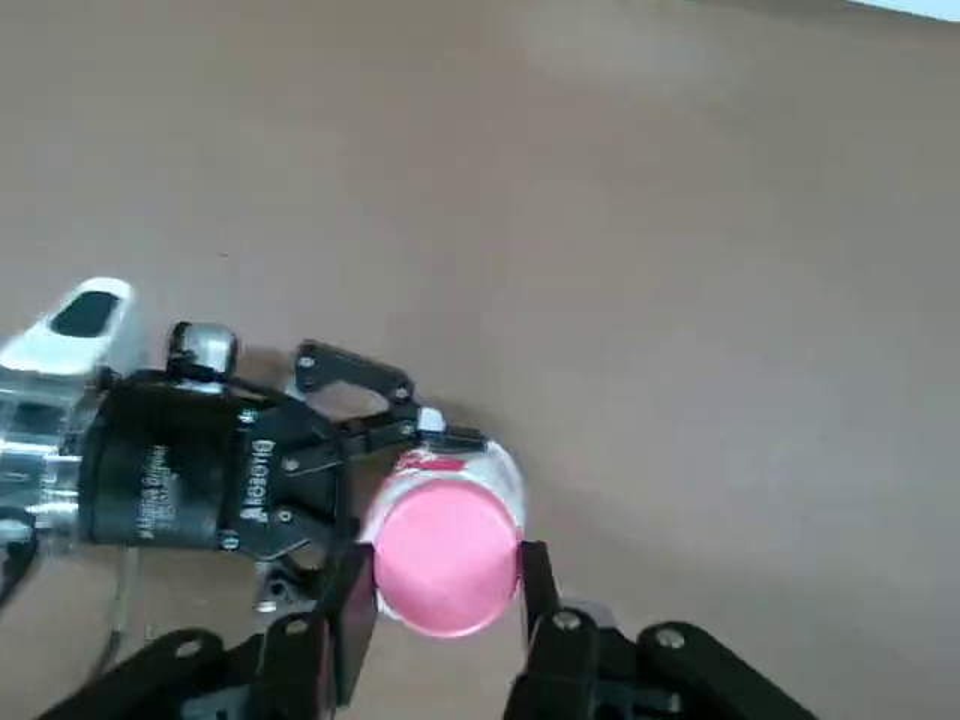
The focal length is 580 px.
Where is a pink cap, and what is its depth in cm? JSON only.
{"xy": [447, 539], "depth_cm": 14.2}
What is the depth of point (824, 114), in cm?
41.0
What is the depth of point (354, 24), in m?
0.42
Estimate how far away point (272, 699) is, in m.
0.08
